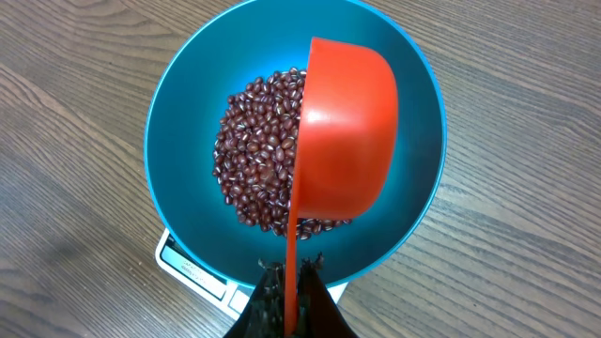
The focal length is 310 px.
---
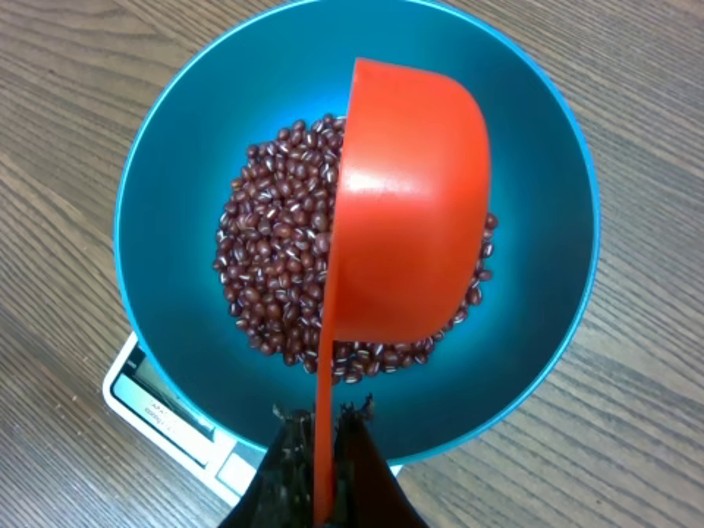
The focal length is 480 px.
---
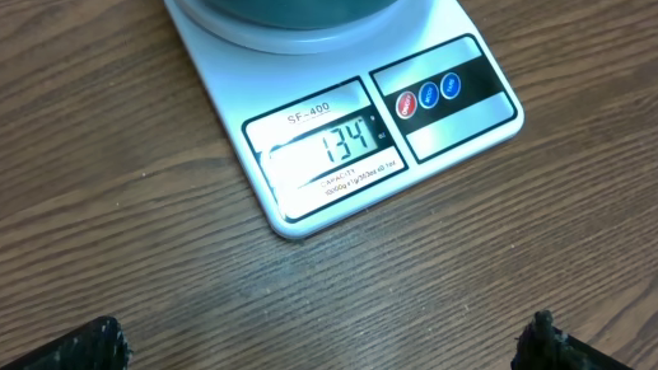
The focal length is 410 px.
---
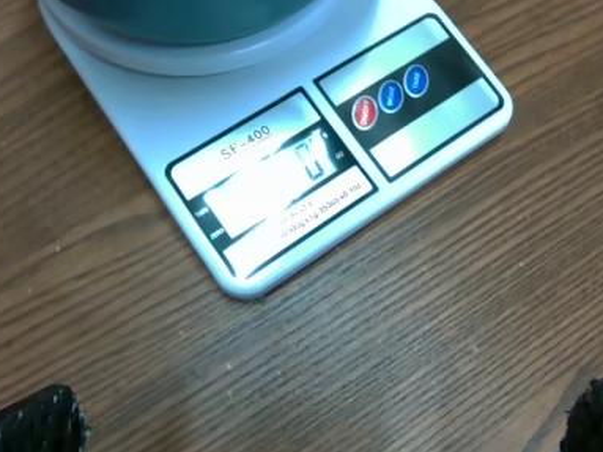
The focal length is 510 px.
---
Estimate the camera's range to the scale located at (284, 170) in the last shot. 0.207 m.
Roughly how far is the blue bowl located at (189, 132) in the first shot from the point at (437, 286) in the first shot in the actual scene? 0.216 m.
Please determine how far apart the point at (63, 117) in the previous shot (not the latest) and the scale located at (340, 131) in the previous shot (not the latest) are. 0.147 m.
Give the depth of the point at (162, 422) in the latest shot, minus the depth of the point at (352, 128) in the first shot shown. 0.094 m.
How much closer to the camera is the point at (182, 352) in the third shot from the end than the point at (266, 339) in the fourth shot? 0.028 m.
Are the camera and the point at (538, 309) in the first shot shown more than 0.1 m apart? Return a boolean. True
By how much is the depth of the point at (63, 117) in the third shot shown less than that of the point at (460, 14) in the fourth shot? 0.039 m.
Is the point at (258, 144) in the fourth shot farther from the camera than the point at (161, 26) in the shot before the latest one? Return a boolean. False
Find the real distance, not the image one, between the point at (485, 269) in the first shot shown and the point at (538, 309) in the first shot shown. 0.043 m.
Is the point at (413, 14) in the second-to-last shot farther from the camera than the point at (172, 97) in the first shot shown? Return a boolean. True
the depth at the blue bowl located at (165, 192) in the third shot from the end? 0.187 m.
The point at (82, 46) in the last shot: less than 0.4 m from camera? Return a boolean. True
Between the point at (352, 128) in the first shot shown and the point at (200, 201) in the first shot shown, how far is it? 0.138 m.
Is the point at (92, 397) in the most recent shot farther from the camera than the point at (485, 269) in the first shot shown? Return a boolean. False
